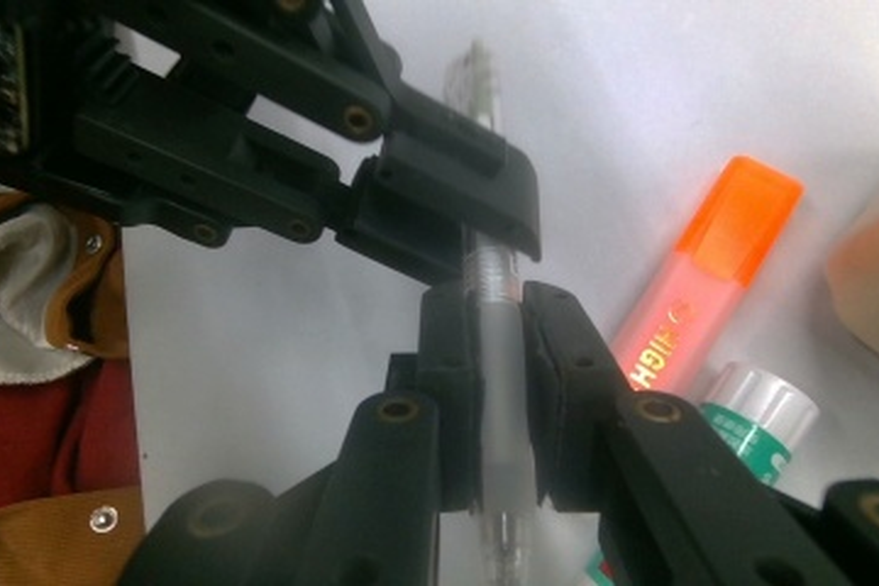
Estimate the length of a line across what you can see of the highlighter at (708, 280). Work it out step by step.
Actual span ≈ 2.3 cm
Edges: (669, 257), (740, 299)
Span in pixels = sqrt((740 - 669)^2 + (299 - 257)^2) = 82 px
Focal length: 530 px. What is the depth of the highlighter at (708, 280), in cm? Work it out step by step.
Distance = focal length * actual span / span in pixels = 530 * 2.3 / 82 = 14.9 cm
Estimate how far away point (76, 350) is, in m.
0.26
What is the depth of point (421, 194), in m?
0.10
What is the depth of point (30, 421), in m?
0.25
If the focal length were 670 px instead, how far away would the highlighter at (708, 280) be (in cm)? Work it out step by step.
Distance = focal length * actual span / span in pixels = 670 * 2.3 / 82 = 18.8 cm
